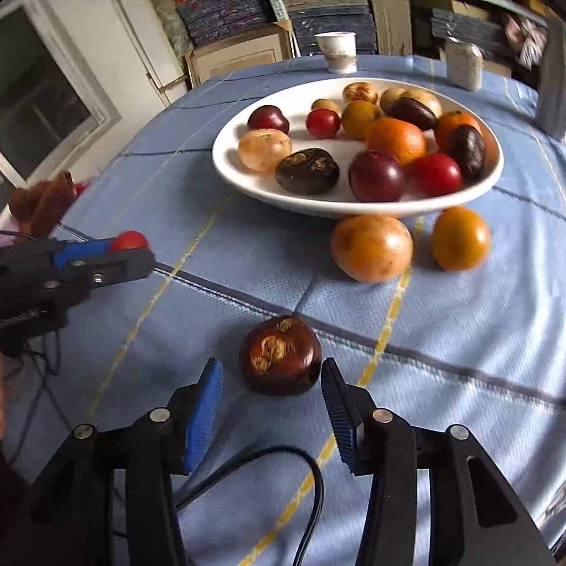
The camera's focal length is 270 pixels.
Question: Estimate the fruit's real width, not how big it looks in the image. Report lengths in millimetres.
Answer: About 39 millimetres.

